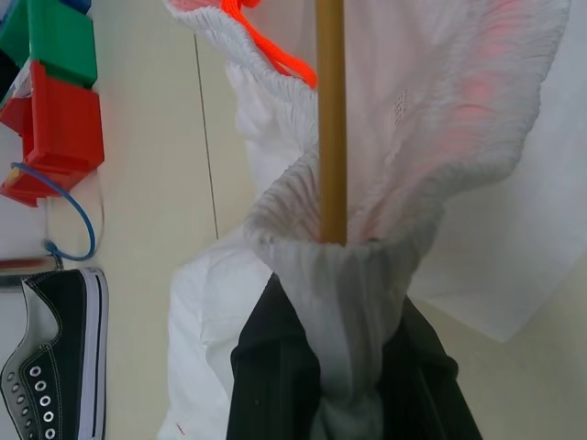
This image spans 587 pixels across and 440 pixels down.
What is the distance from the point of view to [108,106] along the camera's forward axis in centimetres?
44.4

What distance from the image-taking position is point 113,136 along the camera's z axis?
431 mm

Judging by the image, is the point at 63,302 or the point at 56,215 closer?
the point at 63,302

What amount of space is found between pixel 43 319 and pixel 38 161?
170 millimetres

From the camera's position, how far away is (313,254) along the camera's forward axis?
6.3 cm

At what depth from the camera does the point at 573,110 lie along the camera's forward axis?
152 millimetres

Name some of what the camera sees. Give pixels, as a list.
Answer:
- orange drawstring (275, 54)
- hanger (330, 119)

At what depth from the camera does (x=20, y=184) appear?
429mm

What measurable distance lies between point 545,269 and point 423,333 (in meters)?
0.130

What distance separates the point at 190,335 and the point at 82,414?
8.96 inches

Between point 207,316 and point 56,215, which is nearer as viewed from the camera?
point 207,316

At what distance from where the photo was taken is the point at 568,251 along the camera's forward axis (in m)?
0.155

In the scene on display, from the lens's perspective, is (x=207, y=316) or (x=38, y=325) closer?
(x=207, y=316)

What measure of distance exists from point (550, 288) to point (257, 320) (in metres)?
0.155

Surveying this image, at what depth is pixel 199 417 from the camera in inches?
9.71

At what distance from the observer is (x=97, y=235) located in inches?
17.20

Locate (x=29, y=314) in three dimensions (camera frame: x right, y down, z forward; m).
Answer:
(-0.279, 0.100, 0.379)

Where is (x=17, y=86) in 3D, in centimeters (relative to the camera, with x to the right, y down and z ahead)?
(-33.1, -16.3, 43.0)
